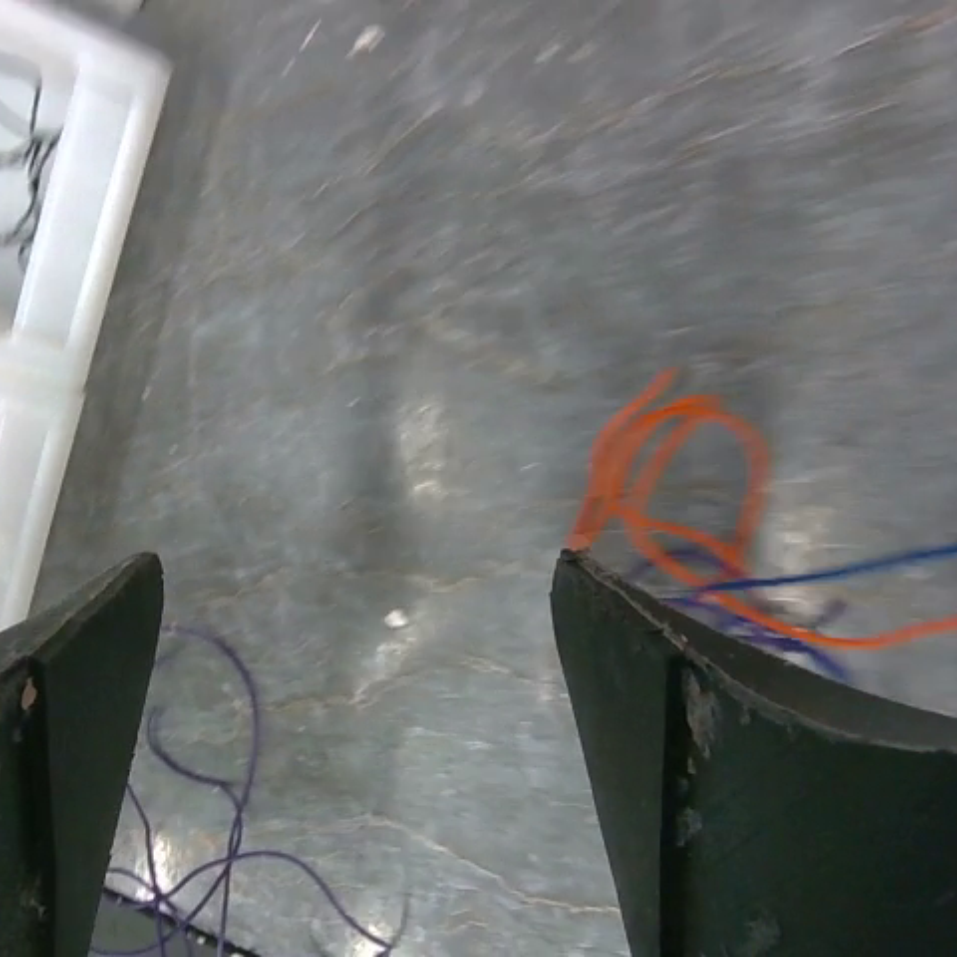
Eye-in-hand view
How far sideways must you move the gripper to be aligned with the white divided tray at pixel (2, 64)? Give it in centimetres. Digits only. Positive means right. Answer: -12.3
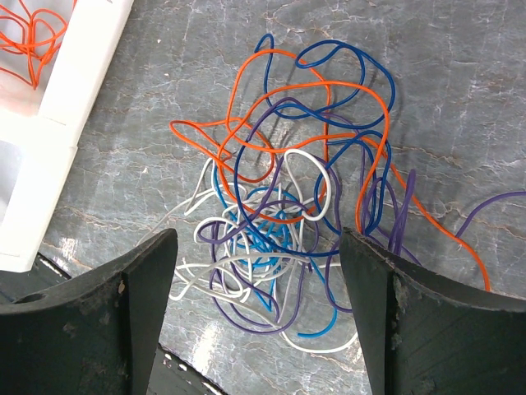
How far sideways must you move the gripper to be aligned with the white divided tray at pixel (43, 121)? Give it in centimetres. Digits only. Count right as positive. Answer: -15.0
